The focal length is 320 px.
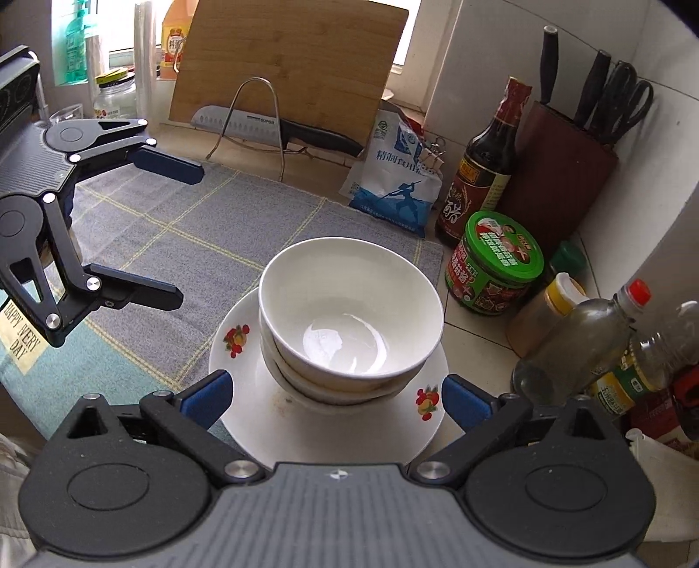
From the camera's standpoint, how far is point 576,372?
0.23m

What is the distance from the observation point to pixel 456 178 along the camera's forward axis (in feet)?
1.25

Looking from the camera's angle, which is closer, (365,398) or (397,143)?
(365,398)

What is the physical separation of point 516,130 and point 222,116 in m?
0.42

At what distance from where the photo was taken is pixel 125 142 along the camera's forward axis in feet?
0.55

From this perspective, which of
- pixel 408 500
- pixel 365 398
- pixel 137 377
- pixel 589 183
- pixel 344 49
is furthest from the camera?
pixel 344 49

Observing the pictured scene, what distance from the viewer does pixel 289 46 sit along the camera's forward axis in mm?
370

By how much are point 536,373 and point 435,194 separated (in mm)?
267

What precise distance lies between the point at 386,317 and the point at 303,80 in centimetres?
38.0

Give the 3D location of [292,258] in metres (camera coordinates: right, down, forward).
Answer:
(-0.029, -0.027, 0.209)

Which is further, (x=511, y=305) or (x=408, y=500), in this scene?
(x=511, y=305)

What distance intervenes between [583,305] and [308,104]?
1.407 feet

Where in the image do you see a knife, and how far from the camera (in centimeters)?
(262, 127), 43.3 centimeters

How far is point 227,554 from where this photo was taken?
34 millimetres

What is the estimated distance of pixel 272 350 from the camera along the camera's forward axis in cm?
16.1

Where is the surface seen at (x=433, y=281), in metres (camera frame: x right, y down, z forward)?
(0.114, -0.022, 0.380)

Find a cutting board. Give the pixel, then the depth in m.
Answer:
(284, 66), 0.387 m

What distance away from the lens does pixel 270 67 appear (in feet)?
1.28

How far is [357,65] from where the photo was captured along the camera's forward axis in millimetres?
371
